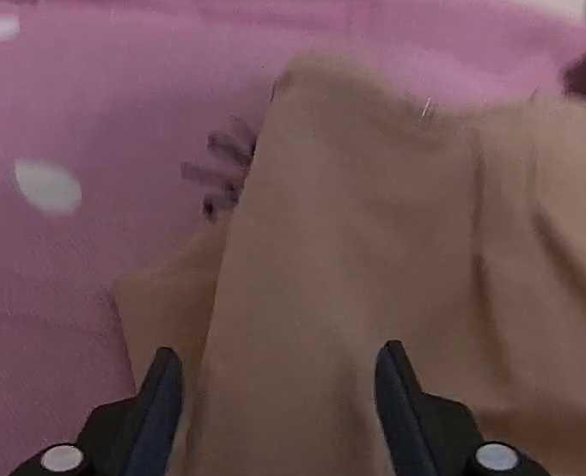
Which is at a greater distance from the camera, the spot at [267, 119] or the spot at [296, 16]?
It would be the spot at [296, 16].

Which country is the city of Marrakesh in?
Morocco

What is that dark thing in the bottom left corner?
A gripper finger

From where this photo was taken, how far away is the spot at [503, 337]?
The camera is 14.6 cm from the spot at [503, 337].

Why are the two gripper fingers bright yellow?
The gripper fingers aren't yellow; they're black with pale round spots.

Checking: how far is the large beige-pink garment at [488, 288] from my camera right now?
15.8 cm or so.

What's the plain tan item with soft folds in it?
A piece of fabric, possibly a garment

